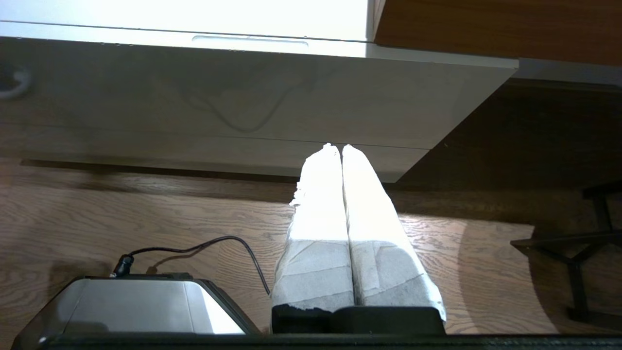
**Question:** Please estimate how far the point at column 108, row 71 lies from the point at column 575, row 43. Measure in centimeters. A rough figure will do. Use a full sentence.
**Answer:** The point at column 575, row 43 lies at a distance from the point at column 108, row 71 of about 49 cm.

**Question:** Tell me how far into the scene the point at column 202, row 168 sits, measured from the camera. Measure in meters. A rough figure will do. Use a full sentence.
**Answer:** The estimated depth of the point at column 202, row 168 from the camera is 0.78 m.

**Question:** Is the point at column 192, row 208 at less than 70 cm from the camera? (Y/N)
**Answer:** N

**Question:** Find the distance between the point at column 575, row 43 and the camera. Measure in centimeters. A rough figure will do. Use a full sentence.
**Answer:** The distance between the lens and the point at column 575, row 43 is 29 cm.

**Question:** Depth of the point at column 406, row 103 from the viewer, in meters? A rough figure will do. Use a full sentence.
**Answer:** The point at column 406, row 103 is at a depth of 0.40 m.

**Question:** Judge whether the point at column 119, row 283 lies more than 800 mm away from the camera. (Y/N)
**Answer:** N

